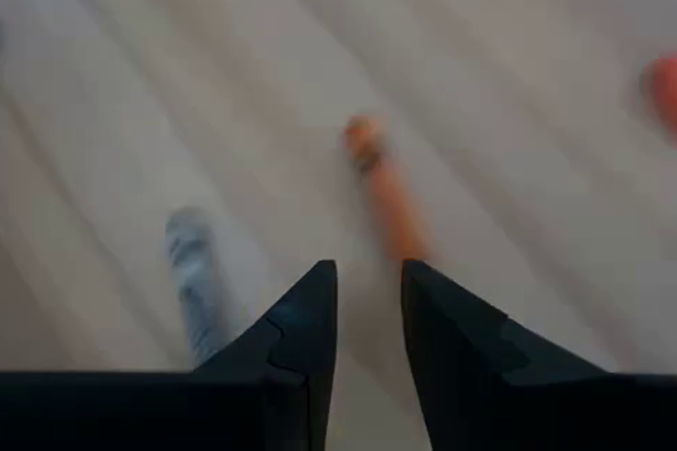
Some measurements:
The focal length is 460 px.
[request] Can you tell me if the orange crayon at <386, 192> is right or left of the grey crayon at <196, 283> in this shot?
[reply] right
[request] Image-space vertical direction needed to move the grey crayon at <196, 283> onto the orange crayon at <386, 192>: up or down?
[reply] up
